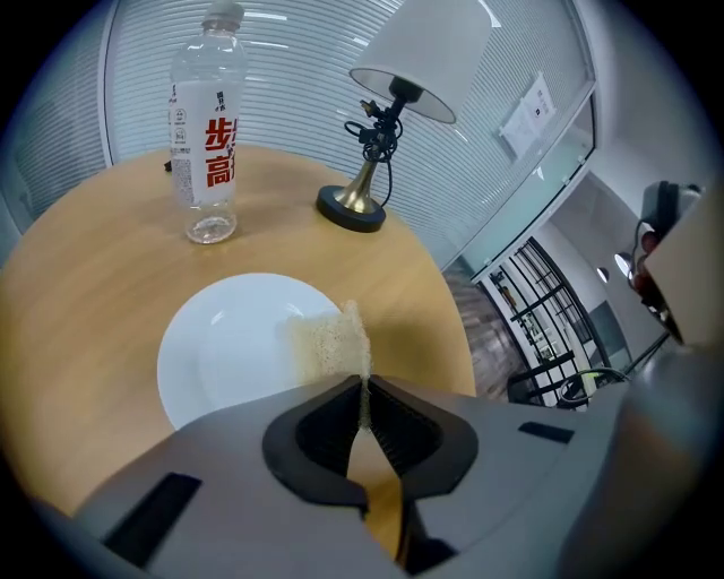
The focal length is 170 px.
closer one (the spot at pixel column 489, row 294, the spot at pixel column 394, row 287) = spot at pixel column 394, row 287
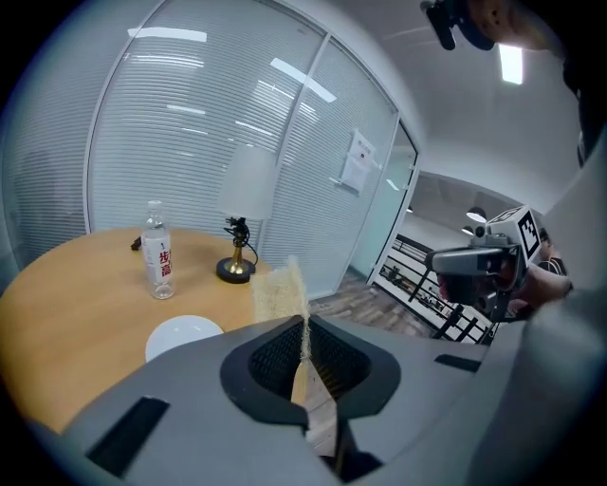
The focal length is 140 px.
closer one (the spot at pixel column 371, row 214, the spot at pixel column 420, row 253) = spot at pixel column 371, row 214
